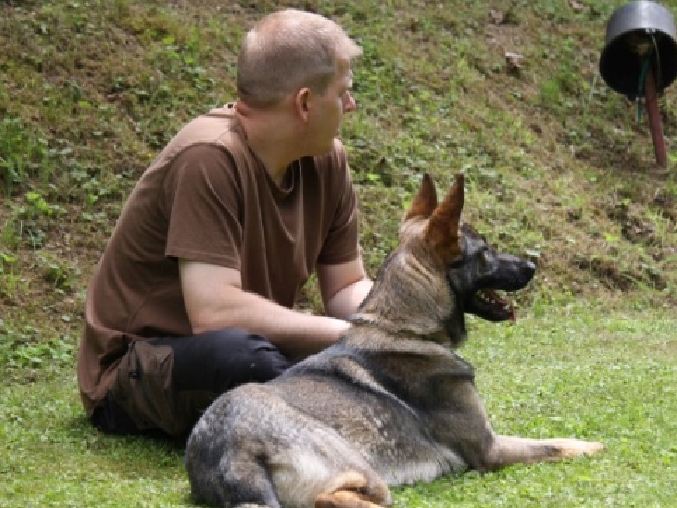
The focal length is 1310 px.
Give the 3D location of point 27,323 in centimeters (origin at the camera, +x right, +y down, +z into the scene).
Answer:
(-235, 52, 983)

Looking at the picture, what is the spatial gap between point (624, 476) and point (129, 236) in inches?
103

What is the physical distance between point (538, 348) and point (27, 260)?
4141 millimetres

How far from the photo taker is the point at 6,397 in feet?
26.7

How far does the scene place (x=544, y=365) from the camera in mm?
9311

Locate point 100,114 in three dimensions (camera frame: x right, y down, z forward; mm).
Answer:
(-2244, -1313, 12245)

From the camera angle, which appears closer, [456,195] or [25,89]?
[456,195]

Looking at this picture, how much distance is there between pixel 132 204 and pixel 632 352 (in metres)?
4.92

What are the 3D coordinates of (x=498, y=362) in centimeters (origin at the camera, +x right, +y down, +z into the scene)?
(115, 78, 946)

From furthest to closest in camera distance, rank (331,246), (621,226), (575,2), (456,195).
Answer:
(575,2), (621,226), (331,246), (456,195)

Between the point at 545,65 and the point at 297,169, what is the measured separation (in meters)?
10.8

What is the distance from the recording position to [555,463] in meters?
6.13

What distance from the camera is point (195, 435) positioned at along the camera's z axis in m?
5.38

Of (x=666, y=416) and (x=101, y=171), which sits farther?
(x=101, y=171)

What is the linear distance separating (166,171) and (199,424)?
1.44 metres

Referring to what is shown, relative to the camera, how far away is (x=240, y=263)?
20.4 ft

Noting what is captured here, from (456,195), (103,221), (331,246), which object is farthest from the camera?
(103,221)

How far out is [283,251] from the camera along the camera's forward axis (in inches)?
261

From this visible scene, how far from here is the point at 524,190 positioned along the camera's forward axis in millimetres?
14014

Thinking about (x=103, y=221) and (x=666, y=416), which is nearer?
(x=666, y=416)

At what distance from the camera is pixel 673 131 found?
16607mm

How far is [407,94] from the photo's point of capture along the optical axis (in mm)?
14848

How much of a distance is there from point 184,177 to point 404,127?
8.24 m
